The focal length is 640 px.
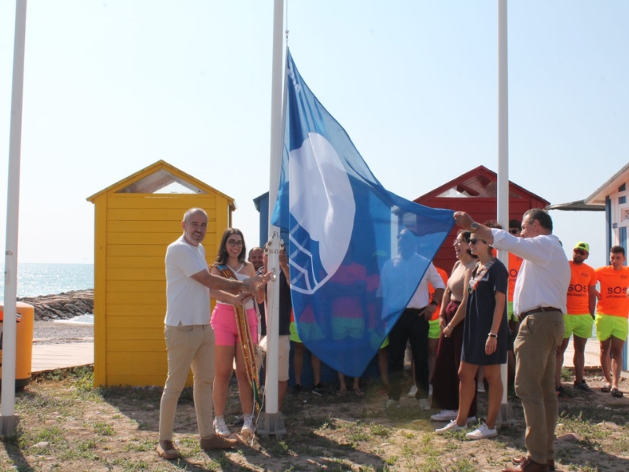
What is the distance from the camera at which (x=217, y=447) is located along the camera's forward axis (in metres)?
5.22

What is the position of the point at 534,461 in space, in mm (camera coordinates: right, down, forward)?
(1591, 1631, 4625)

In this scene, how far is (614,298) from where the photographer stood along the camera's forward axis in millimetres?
8078

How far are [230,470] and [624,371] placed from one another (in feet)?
23.1

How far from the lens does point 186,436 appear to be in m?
5.66

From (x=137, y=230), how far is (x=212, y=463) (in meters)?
3.95

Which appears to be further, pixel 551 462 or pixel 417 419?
pixel 417 419

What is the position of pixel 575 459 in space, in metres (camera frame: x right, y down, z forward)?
(2.06, 1.76, 5.02)

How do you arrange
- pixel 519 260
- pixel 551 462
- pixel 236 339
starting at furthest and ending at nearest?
pixel 519 260
pixel 236 339
pixel 551 462

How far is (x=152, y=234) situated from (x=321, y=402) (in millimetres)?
2986

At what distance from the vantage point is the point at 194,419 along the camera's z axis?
20.8ft

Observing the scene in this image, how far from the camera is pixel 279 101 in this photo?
5617 millimetres

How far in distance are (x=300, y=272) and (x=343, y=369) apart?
0.87m

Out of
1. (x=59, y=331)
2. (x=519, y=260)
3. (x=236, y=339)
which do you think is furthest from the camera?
(x=59, y=331)

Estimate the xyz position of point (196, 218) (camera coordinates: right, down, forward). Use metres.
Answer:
(-0.95, -0.14, 5.14)

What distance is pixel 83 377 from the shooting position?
8.66m

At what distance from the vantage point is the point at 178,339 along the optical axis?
16.6 feet

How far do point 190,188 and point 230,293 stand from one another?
101 inches

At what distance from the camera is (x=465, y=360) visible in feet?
18.5

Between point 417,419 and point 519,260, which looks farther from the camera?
point 519,260

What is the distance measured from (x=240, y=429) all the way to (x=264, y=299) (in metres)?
1.23

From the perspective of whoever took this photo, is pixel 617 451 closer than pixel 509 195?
Yes

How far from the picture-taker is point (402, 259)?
211 inches
